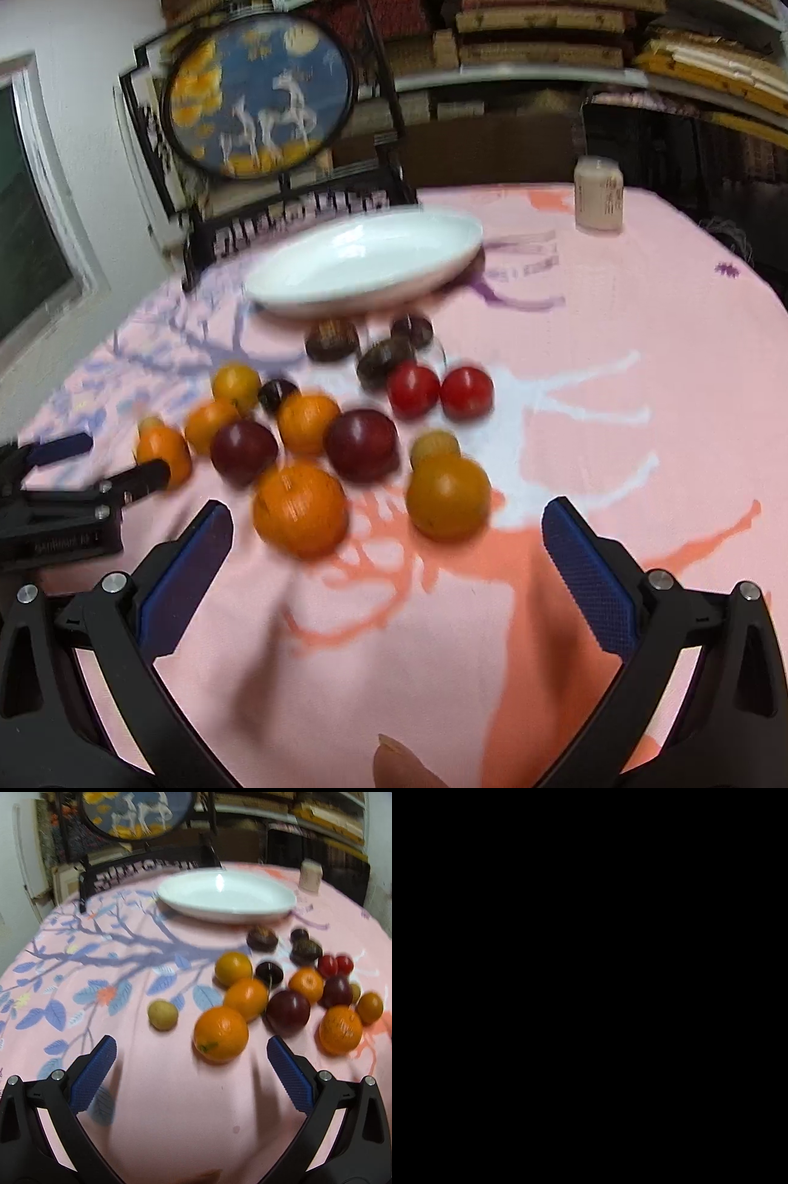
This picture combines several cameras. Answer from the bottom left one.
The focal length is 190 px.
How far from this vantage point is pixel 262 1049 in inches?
5.54

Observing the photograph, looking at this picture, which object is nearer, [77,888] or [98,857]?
[98,857]

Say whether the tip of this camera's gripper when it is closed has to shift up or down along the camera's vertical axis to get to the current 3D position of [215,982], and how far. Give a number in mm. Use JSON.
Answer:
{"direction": "up", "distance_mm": 37}

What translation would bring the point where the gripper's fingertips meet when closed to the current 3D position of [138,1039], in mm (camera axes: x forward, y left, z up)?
(17, 44, -12)

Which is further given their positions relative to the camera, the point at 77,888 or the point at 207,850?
the point at 77,888

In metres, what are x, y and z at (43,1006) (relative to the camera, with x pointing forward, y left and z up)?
(0.169, 0.184, -0.024)

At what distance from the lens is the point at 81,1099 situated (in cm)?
6.0

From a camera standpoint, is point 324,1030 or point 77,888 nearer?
point 324,1030

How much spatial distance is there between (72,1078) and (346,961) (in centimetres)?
28.6

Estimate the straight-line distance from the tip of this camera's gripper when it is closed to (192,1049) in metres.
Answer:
0.022

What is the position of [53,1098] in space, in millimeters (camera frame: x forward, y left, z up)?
(47, 56, -44)

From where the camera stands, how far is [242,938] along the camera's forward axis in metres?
0.240

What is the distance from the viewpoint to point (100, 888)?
1.252 feet

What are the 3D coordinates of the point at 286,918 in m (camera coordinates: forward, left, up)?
(0.284, -0.160, 0.122)

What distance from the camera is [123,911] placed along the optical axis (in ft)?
1.016

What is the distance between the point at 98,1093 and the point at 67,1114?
88mm

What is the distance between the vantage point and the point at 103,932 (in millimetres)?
267

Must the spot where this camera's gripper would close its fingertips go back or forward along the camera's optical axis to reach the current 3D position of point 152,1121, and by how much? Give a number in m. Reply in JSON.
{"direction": "back", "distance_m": 0.027}

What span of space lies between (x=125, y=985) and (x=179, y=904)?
0.132 metres

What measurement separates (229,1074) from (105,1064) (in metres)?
0.088

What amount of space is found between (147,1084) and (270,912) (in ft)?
0.791

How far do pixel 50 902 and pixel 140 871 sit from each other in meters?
1.198

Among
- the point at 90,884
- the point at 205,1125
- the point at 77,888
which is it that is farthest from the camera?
the point at 77,888

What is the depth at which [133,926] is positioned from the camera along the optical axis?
0.267 meters

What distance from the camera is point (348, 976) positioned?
0.619 ft

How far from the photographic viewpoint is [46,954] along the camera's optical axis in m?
0.242

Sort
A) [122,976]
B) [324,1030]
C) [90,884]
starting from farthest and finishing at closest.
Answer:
[90,884] > [122,976] > [324,1030]
